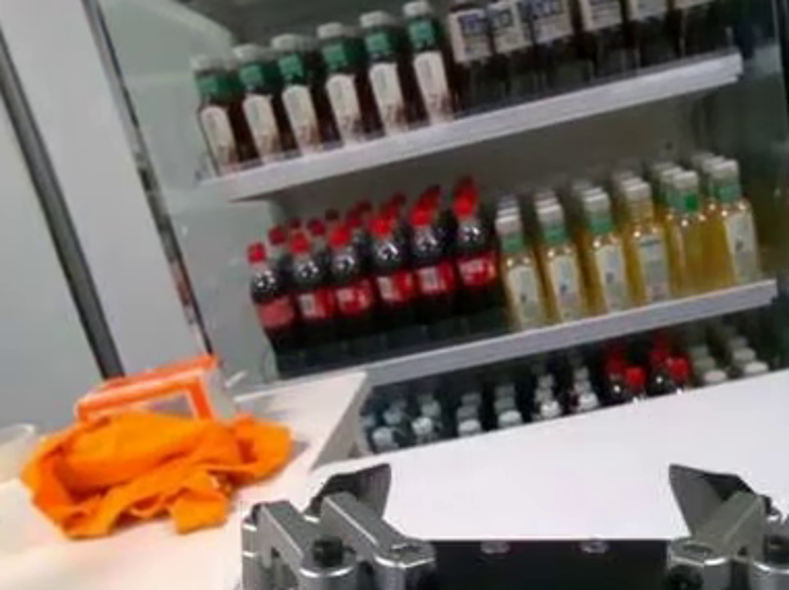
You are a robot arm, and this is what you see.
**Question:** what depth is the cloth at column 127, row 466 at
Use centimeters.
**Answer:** roughly 66.2 centimeters

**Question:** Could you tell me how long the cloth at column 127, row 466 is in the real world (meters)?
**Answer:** roughly 0.236 meters

